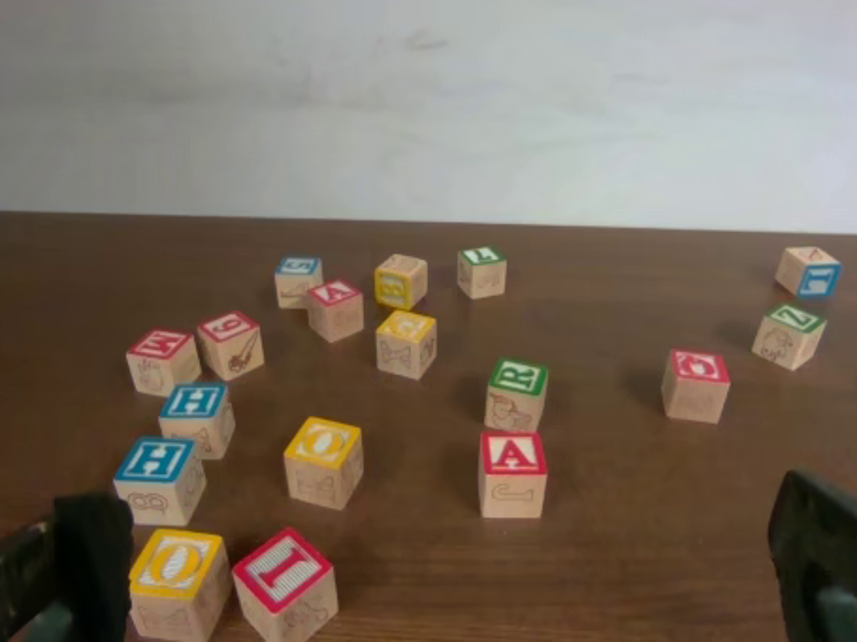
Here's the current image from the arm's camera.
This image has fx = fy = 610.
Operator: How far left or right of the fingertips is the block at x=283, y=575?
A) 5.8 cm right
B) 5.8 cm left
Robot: B
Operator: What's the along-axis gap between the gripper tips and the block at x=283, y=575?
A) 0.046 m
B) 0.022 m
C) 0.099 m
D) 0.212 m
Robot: C
